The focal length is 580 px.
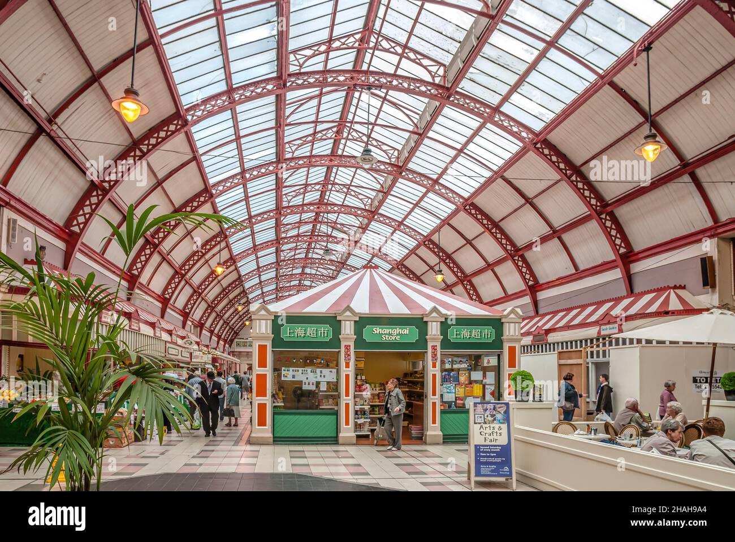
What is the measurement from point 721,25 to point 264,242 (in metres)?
28.0

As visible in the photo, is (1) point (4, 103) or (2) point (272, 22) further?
(2) point (272, 22)

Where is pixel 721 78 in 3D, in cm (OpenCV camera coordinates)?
(738, -403, 1213)

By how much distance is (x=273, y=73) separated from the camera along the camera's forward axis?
1661cm

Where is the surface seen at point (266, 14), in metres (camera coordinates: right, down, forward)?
(-2.43, -6.13, 13.90)

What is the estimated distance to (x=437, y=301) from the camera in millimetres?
15141

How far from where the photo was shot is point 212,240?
27.8 meters

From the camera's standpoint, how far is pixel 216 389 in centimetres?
1442

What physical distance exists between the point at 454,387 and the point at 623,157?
26.8ft

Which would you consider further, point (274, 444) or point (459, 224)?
point (459, 224)

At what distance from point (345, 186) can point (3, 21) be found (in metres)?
18.9

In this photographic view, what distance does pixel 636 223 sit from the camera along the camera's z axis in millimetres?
17797

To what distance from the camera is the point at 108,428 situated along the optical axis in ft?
14.6

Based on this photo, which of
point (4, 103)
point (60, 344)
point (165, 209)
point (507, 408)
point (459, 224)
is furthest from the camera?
point (459, 224)

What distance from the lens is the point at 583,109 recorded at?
15.8 metres

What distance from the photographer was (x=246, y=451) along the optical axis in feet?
38.5

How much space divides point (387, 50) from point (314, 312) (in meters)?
7.62

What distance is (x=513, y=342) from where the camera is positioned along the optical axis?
1389cm

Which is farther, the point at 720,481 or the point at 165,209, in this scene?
the point at 165,209

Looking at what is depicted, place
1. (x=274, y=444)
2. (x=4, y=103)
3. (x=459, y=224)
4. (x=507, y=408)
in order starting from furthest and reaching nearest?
(x=459, y=224) > (x=274, y=444) > (x=4, y=103) > (x=507, y=408)

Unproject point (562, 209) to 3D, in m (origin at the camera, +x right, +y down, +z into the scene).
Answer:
(6.88, -2.17, 20.53)

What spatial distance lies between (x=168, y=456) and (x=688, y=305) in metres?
12.5

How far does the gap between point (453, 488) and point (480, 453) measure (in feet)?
2.07
